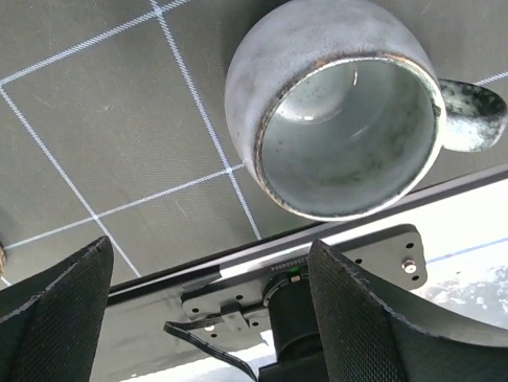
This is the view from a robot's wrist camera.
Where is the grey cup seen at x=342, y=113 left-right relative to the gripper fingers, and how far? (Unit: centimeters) right: 7.9 cm
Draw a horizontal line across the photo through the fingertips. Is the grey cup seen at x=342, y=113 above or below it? above
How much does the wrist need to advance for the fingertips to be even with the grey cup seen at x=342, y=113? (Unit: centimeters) 11.8 cm
